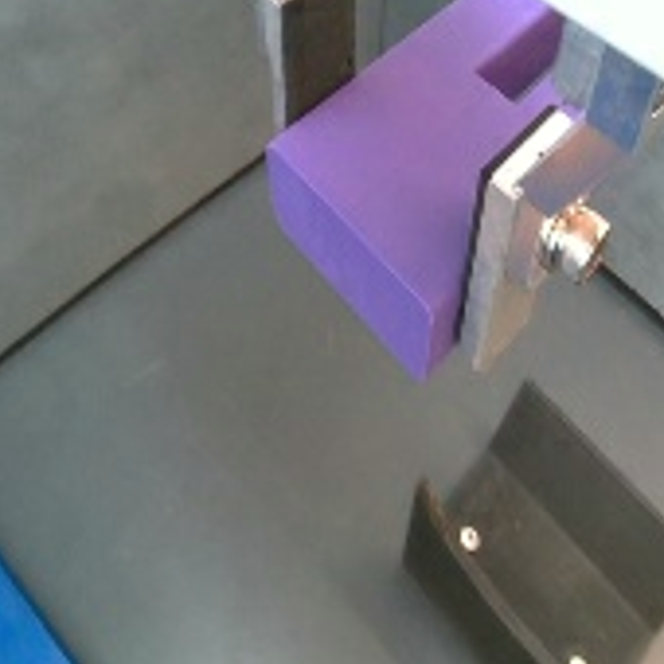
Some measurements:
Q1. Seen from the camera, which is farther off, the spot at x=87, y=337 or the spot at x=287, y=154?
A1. the spot at x=87, y=337

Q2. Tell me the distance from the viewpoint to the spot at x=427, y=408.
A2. 39.3 centimetres

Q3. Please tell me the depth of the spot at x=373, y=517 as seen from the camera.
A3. 35.9 centimetres

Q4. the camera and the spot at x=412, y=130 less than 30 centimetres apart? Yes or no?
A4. yes

